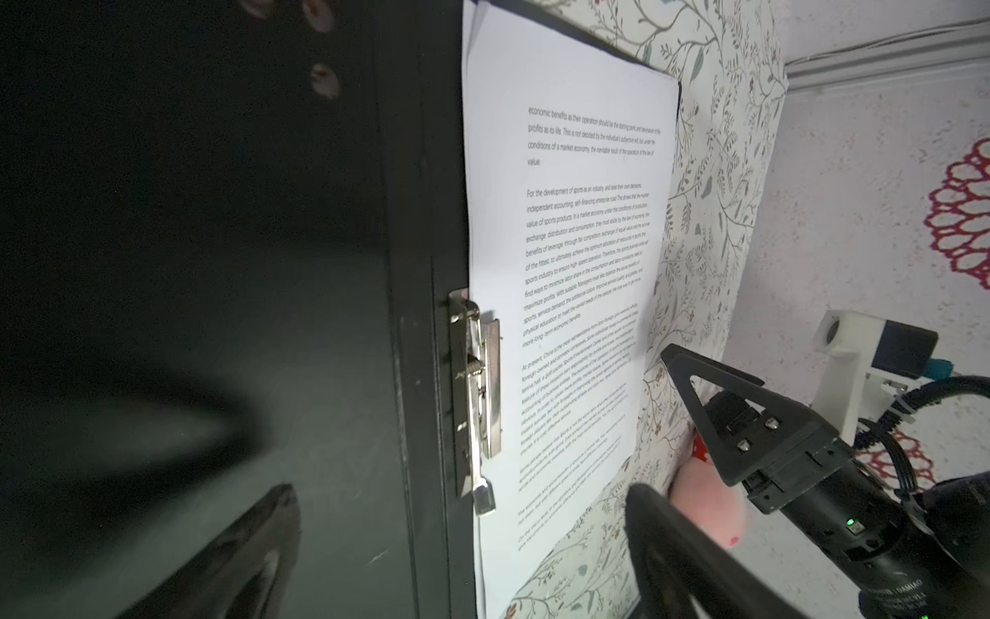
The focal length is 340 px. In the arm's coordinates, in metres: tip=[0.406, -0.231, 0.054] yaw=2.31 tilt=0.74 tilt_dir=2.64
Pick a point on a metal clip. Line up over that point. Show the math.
Metal clip: at (477, 396)
Spot straight below the gripper: (379, 427)
Offset right in the image ~ 0.051 m
Offset up in the image ~ -0.007 m (measured parallel to the ground, though from here the point appears above the landing spot)
Image right, in the arm's axes = (cos(yaw), sin(yaw)) = (cos(2.31), sin(2.31)) = (-0.674, 0.739)
Image up, in the arm's axes = (-sin(yaw), cos(yaw)) = (-0.739, -0.674)
Move = offset right * image right + offset up * image up = 0.051 * (-0.674, 0.739) + (-0.007) * (-0.739, -0.674) = (-0.029, 0.042) m
New position = tip + move = (0.406, -0.231) + (-0.029, 0.042) = (0.377, -0.189) m
Distance to move = sqrt((-0.029)**2 + 0.042**2) = 0.051 m
Lined up to begin with (within 0.02 m)? 0.051 >= 0.02, so no
